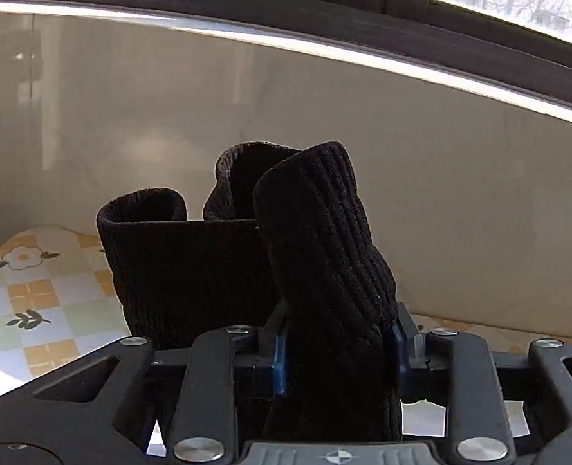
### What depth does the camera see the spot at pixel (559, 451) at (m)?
0.054

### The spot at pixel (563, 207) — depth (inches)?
17.5

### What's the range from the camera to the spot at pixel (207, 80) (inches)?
18.6

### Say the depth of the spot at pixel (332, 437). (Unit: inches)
4.4

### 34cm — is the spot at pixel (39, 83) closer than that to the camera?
no

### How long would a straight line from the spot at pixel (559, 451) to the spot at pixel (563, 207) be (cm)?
46.9

